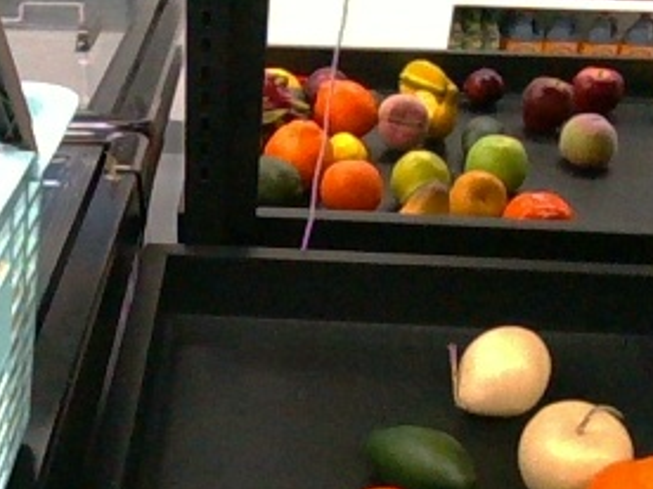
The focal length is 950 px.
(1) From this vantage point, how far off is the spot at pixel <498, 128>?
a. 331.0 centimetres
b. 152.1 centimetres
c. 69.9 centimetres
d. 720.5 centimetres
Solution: b. 152.1 centimetres
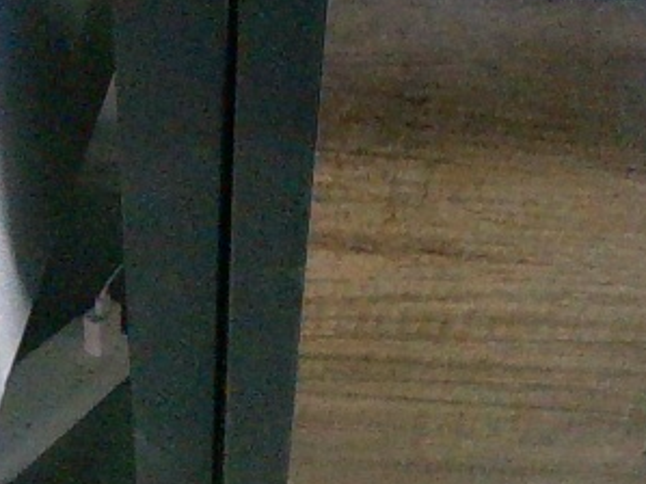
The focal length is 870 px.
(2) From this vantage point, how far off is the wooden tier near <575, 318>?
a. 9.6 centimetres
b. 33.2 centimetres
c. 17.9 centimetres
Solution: b. 33.2 centimetres
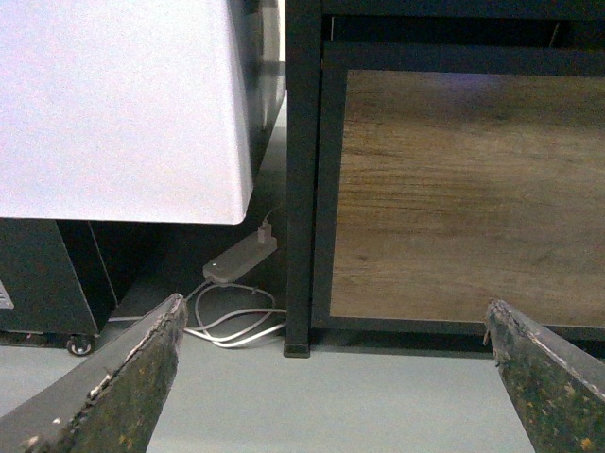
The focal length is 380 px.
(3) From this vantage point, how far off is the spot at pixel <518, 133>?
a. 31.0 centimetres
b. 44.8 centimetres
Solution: b. 44.8 centimetres
